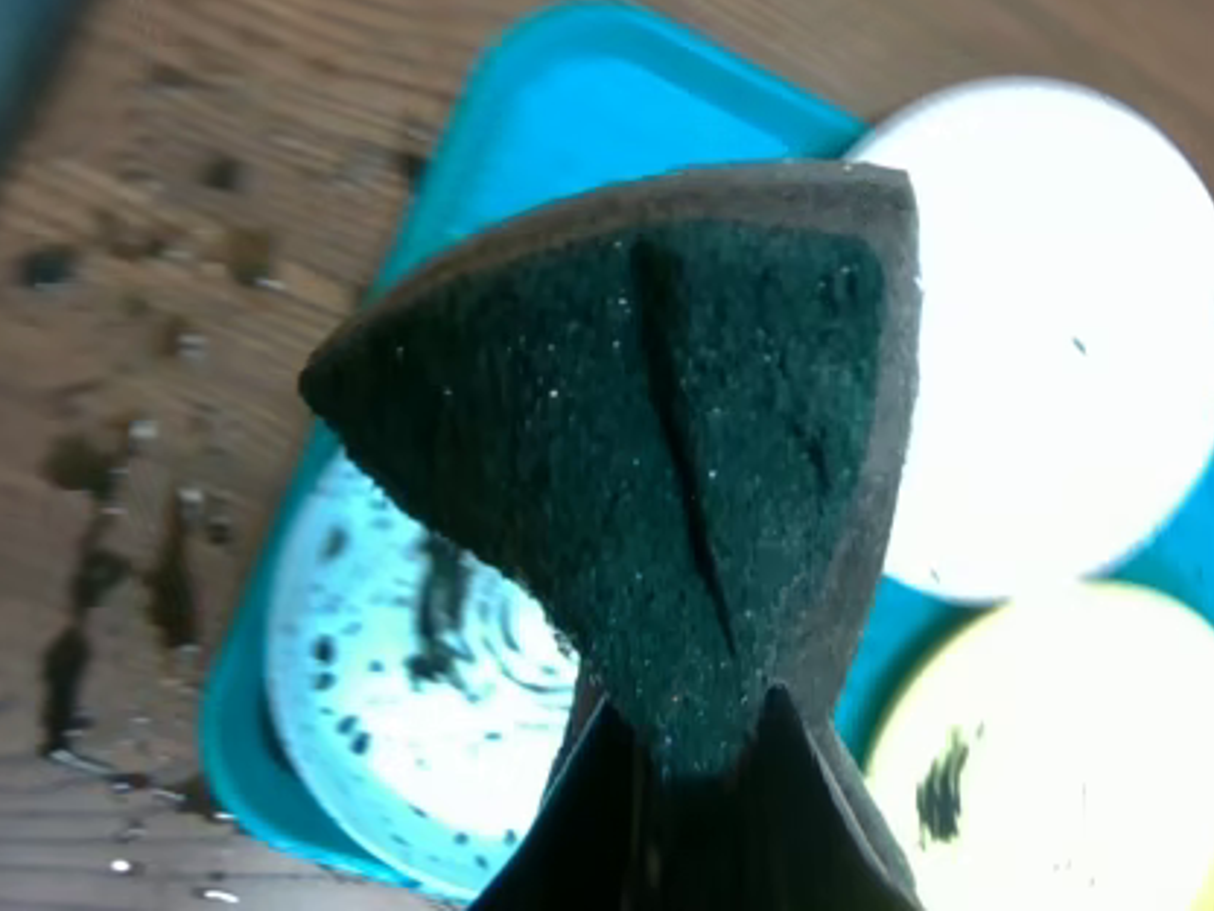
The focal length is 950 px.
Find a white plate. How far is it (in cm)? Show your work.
Location: (1081, 278)
Opposite edges: (1032, 78), (1077, 576)
Apparent size = √((1077 − 1032)² + (576 − 78)²) = 500 px
Actual size ≈ 18.4 cm
Distance = focal length × actual size ÷ apparent size = 950 × 18.4 ÷ 500 = 35.0 cm
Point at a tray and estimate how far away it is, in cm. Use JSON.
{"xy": [614, 97], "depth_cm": 32.9}
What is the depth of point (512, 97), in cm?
32.0
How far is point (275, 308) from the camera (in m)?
0.311
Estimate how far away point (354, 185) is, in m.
0.315
